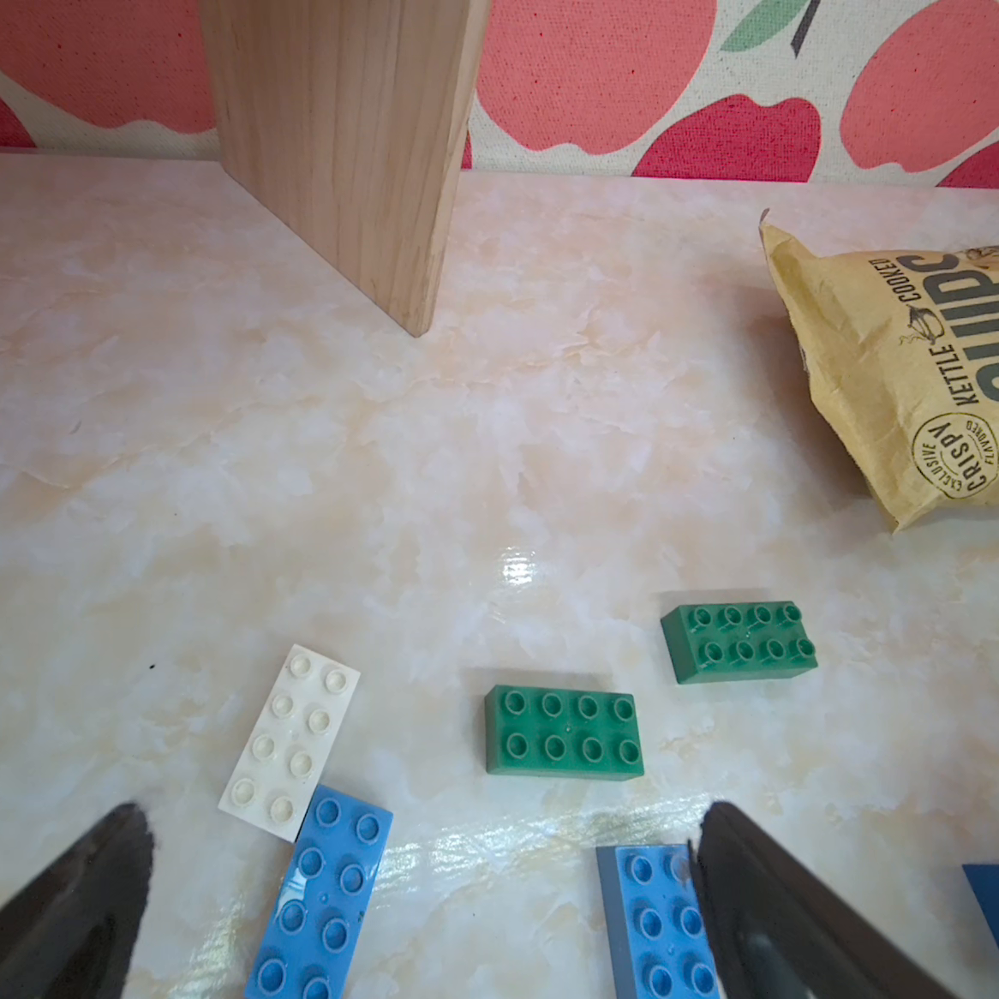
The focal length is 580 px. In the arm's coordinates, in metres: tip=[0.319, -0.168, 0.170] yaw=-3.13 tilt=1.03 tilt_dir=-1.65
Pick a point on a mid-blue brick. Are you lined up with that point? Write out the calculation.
Mid-blue brick: at (298, 979)
Spot straight below the gripper: (375, 857)
Offset right in the picture ≈ -0.024 m
Offset up in the picture ≈ -0.034 m
Picture right, in the arm's axes = (cos(yaw), sin(yaw)) = (cos(-3.13), sin(-3.13)) = (-1.000, -0.012)
Picture up, in the arm's axes = (-sin(yaw), cos(yaw)) = (0.012, -1.000)
Move = offset right × picture right + offset up × picture up = -0.024 × (-1.000, -0.012) + (-0.034) × (0.012, -1.000) = (0.024, 0.034) m
Goal = tip + move = (0.319, -0.168) + (0.024, 0.034) = (0.343, -0.134) m
Distance to move = √(0.024² + 0.034²) = 0.042 m
Lined up (within 0.02 m)? 0.042 ≥ 0.02, so no
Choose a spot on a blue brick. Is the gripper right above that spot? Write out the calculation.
Blue brick: at (653, 912)
Spot straight below the gripper: (375, 857)
Offset right in the picture ≈ 0.105 m
Offset up in the picture ≈ -0.017 m
Picture right, in the arm's axes = (cos(yaw), sin(yaw)) = (cos(-3.13), sin(-3.13)) = (-1.000, -0.012)
Picture up, in the arm's axes = (-sin(yaw), cos(yaw)) = (0.012, -1.000)
Move = offset right × picture right + offset up × picture up = 0.105 × (-1.000, -0.012) + (-0.017) × (0.012, -1.000) = (-0.105, 0.016) m
Goal = tip + move = (0.319, -0.168) + (-0.105, 0.016) = (0.214, -0.152) m
Distance to move = √((-0.105)² + 0.016²) = 0.106 m
Lined up (within 0.02 m)? 0.106 ≥ 0.02, so no
